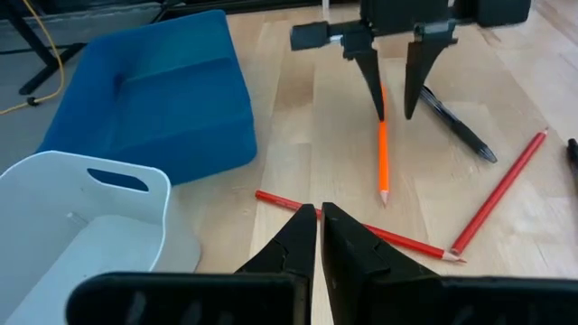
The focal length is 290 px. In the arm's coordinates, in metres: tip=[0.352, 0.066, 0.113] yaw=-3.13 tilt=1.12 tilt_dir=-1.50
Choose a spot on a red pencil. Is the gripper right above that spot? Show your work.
Red pencil: pixel (468, 233)
Spot straight below the gripper: (330, 317)
Gap right in the picture ≈ 0.110 m
Gap up in the picture ≈ 0.053 m
Picture right, in the arm's axes = (cos(yaw), sin(yaw)) = (cos(-3.13), sin(-3.13)) = (-1.000, -0.012)
Picture up, in the arm's axes = (-sin(yaw), cos(yaw)) = (0.012, -1.000)
Move = gap right × picture right + gap up × picture up = 0.110 × (-1.000, -0.012) + 0.053 × (0.012, -1.000) = (-0.109, -0.054) m
Goal = tip + move = (0.352, 0.066) + (-0.109, -0.054) = (0.243, 0.012) m
Distance to move = √((-0.109)² + (-0.054)²) = 0.122 m
Lined up (within 0.02 m)? 0.122 ≥ 0.02, so no
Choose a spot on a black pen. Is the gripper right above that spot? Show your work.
Black pen: pixel (461, 130)
Spot straight below the gripper: (330, 317)
Gap right in the picture ≈ 0.143 m
Gap up in the picture ≈ 0.160 m
Picture right, in the arm's axes = (cos(yaw), sin(yaw)) = (cos(-3.13), sin(-3.13)) = (-1.000, -0.012)
Picture up, in the arm's axes = (-sin(yaw), cos(yaw)) = (0.012, -1.000)
Move = gap right × picture right + gap up × picture up = 0.143 × (-1.000, -0.012) + 0.160 × (0.012, -1.000) = (-0.141, -0.162) m
Goal = tip + move = (0.352, 0.066) + (-0.141, -0.162) = (0.211, -0.096) m
Distance to move = √((-0.141)² + (-0.162)²) = 0.215 m
Lined up (within 0.02 m)? 0.215 ≥ 0.02, so no
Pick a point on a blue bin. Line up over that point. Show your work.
Blue bin: pixel (155, 112)
Spot straight below the gripper: (330, 317)
Gap right in the picture ≈ -0.201 m
Gap up in the picture ≈ 0.247 m
Picture right, in the arm's axes = (cos(yaw), sin(yaw)) = (cos(-3.13), sin(-3.13)) = (-1.000, -0.012)
Picture up, in the arm's axes = (-sin(yaw), cos(yaw)) = (0.012, -1.000)
Move = gap right × picture right + gap up × picture up = -0.201 × (-1.000, -0.012) + 0.247 × (0.012, -1.000) = (0.204, -0.245) m
Goal = tip + move = (0.352, 0.066) + (0.204, -0.245) = (0.556, -0.179) m
Distance to move = √(0.204² + (-0.245)²) = 0.319 m
Lined up to begin with (within 0.02 m)? 0.319 ≥ 0.02, so no
